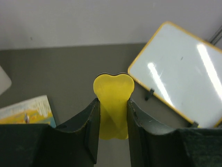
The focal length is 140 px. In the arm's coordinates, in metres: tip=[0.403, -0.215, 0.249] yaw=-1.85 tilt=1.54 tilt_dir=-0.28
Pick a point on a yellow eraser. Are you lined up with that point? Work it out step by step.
Yellow eraser: pixel (113, 88)
Where the gripper would land, going straight down: (113, 101)
Error right in the image: about -0.003 m
Error up in the image: about 0.000 m
Image right, in the arm's axes = (cos(yaw), sin(yaw)) = (cos(-1.85), sin(-1.85)) = (-0.276, -0.961)
Image up, in the arm's axes = (-sin(yaw), cos(yaw)) = (0.961, -0.276)
Move = error right * image right + error up * image up = -0.003 * (-0.276, -0.961) + 0.000 * (0.961, -0.276) = (0.001, 0.003) m
New position = tip + move = (0.403, -0.215) + (0.001, 0.003) = (0.404, -0.212) m
Distance to move = sqrt(0.001^2 + 0.003^2) = 0.003 m
Lined up (within 0.02 m)? 0.003 < 0.02, so yes
